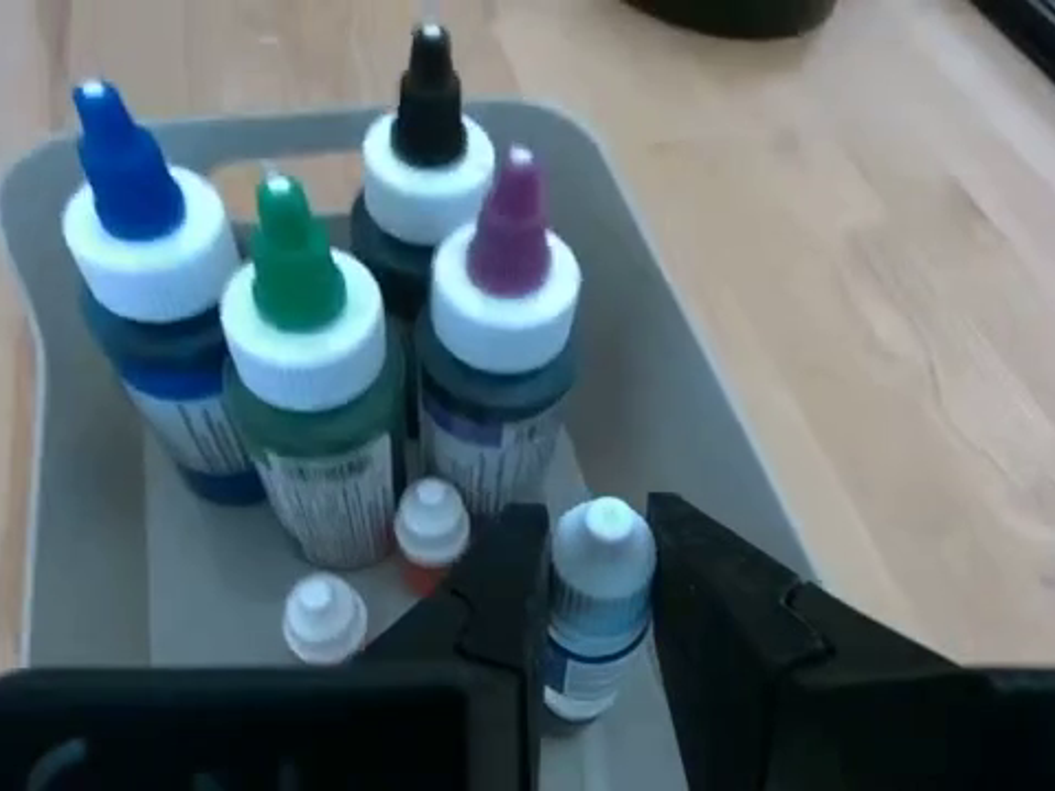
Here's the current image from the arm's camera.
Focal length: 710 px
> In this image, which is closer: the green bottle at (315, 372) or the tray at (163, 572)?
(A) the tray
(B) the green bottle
(B)
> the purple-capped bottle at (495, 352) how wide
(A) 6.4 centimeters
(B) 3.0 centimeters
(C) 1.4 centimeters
(B)
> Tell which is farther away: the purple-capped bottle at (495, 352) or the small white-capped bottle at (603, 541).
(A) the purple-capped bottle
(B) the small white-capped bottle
(A)
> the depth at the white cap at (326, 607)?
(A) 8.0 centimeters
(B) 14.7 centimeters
(B)
